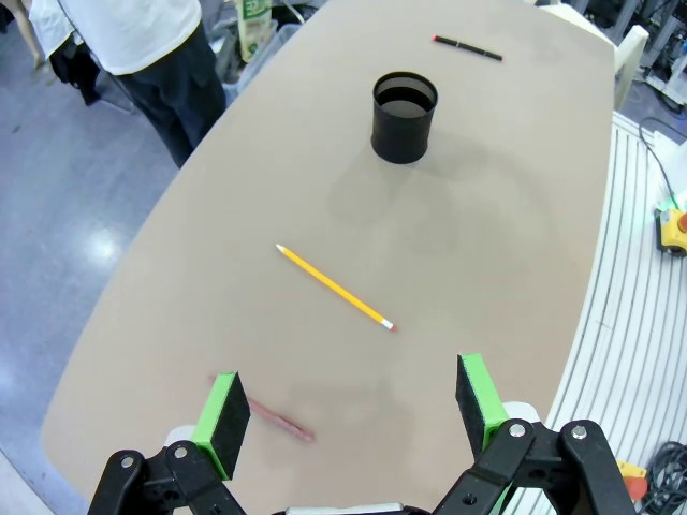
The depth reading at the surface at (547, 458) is eight centimetres.
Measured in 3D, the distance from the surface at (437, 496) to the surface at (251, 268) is thirty-six centimetres.
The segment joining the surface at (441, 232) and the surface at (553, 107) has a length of thirty-three centimetres.
